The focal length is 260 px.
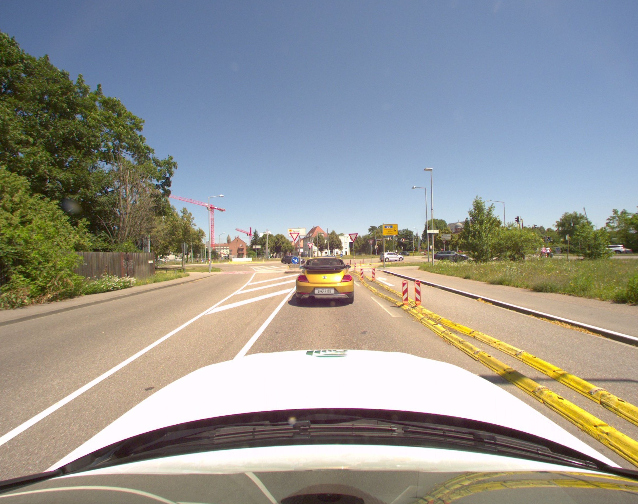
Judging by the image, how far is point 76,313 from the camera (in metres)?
8.15

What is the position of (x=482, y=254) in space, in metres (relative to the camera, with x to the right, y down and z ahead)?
(14.93, 0.23, 23.03)

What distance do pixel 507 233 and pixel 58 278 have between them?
29129 millimetres

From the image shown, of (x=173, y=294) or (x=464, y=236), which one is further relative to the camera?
(x=464, y=236)

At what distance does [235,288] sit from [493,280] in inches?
463

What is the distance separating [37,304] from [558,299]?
679 inches

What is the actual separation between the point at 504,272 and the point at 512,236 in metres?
15.1

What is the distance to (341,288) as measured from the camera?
725 centimetres

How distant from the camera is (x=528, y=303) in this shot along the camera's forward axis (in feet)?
22.2

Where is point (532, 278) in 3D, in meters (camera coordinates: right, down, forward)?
(7.31, 0.88, 8.62)

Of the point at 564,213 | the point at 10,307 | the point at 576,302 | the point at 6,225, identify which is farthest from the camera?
the point at 564,213

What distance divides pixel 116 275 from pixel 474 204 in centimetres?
2839

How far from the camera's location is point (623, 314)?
5238 millimetres

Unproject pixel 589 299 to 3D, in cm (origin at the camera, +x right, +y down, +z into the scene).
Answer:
(731, 126, 677)

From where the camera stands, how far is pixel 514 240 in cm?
2254

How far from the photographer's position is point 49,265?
395 inches

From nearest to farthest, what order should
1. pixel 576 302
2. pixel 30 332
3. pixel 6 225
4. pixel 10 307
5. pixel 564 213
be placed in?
pixel 30 332, pixel 576 302, pixel 10 307, pixel 6 225, pixel 564 213

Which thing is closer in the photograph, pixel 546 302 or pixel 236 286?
pixel 546 302

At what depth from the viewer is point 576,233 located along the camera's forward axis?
2347cm

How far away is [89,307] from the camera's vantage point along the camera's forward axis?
9287 mm

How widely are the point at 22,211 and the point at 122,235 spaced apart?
6.28 meters

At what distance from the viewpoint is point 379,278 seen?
15.6 metres

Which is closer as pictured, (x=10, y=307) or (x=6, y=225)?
(x=10, y=307)
